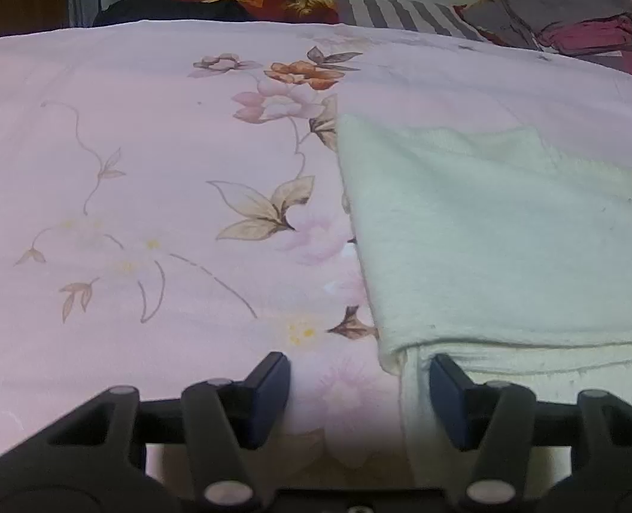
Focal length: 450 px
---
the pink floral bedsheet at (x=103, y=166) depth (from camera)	23 centimetres
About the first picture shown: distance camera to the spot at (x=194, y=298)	17 centimetres
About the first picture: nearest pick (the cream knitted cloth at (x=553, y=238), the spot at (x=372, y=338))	The spot at (x=372, y=338)
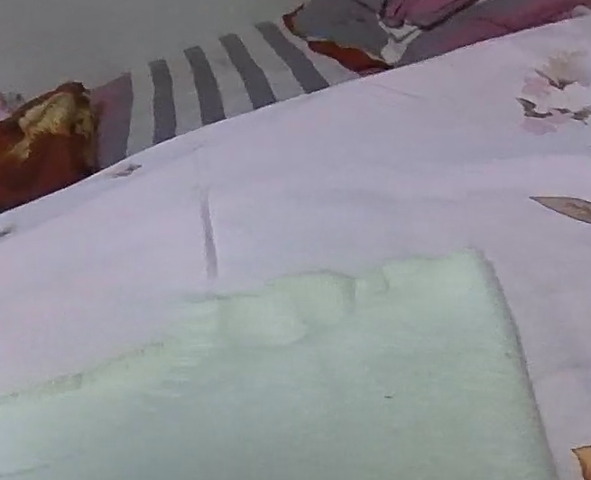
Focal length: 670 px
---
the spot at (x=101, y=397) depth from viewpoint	29 centimetres
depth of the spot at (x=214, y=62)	162 centimetres
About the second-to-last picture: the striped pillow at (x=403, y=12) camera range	143 centimetres
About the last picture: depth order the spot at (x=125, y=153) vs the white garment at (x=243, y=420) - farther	The spot at (x=125, y=153)
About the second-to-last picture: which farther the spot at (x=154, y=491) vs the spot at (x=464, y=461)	The spot at (x=464, y=461)
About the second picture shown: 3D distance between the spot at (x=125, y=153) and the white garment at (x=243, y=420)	112 centimetres
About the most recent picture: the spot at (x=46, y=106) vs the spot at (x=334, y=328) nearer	The spot at (x=334, y=328)
